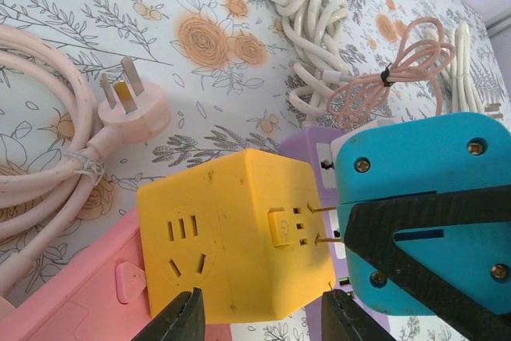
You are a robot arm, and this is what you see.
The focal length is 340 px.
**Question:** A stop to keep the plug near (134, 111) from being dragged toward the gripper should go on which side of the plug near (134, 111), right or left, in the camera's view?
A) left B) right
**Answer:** B

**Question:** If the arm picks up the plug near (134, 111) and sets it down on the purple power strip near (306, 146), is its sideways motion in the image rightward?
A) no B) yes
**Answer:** B

